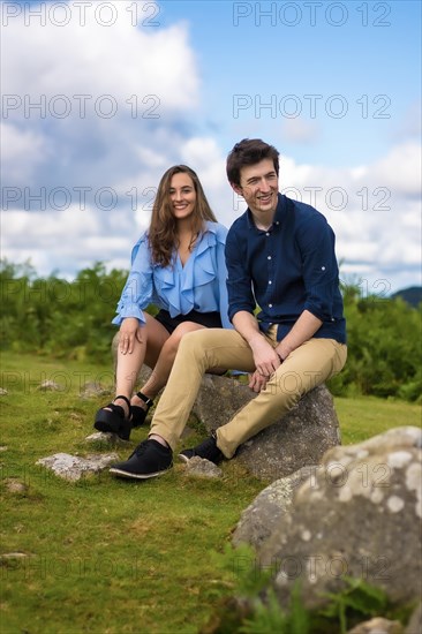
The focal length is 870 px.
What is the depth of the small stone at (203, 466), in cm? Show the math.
Opposite edges: (184, 466), (221, 471)
Real size ≈ 27.4 cm
Size in the image = √((221 - 184)² + (471 - 466)²) = 37 px
Distance from the camera = focal length × real size / size in the image = 870 × 27.4 / 37 = 644.3 cm
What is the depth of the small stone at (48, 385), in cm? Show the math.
Opposite edges: (38, 387), (60, 387)
Real size ≈ 24.1 cm
Size in the image = 60 - 38 = 22 px
Distance from the camera = focal length × real size / size in the image = 870 × 24.1 / 22 = 953.0 cm
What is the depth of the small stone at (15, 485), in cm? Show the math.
Opposite edges: (5, 486), (26, 486)
Real size ≈ 14.2 cm
Size in the image = 26 - 5 = 21 px
Distance from the camera = focal length × real size / size in the image = 870 × 14.2 / 21 = 588.3 cm
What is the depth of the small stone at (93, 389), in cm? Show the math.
Opposite edges: (79, 392), (109, 390)
Real size ≈ 30.3 cm
Size in the image = √((109 - 79)² + (392 - 390)²) = 30 px
Distance from the camera = focal length × real size / size in the image = 870 × 30.3 / 30 = 878.7 cm
